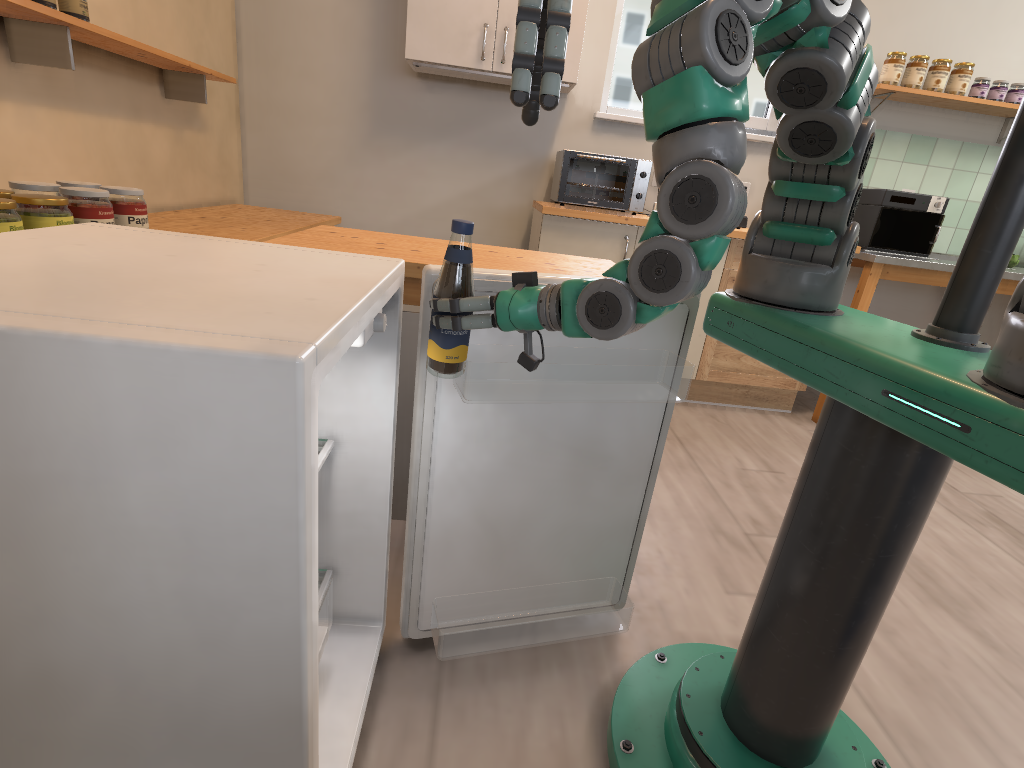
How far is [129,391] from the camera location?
0.432m

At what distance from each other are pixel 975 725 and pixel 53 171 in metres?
2.842

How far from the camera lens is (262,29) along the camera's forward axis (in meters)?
2.707

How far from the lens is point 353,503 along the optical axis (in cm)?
106.1

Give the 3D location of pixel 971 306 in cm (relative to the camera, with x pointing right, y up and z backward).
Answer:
(60.1, 10.1, -71.4)

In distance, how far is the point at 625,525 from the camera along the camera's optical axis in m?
1.239

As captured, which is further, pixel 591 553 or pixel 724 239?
pixel 591 553

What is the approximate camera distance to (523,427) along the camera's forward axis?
1.063 metres

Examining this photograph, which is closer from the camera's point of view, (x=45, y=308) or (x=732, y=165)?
(x=45, y=308)

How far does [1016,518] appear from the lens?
7.064 ft

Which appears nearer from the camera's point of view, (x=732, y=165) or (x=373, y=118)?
(x=732, y=165)

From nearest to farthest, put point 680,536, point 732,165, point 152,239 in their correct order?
point 732,165 < point 152,239 < point 680,536

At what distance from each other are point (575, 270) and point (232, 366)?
1.095 m

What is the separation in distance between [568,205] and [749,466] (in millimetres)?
1611

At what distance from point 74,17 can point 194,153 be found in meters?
1.047

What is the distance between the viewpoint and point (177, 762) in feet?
1.906

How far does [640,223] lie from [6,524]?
95.56 inches

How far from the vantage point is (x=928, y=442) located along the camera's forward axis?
1.917ft

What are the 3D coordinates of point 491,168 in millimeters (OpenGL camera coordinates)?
(-111, 1172, -2971)

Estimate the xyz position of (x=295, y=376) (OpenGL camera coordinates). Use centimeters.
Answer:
(-17.1, 0.6, -43.3)

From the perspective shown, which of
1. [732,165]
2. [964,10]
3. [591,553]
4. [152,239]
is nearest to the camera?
[732,165]

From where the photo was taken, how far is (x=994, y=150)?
9.914 feet

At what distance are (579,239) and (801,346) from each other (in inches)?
75.29
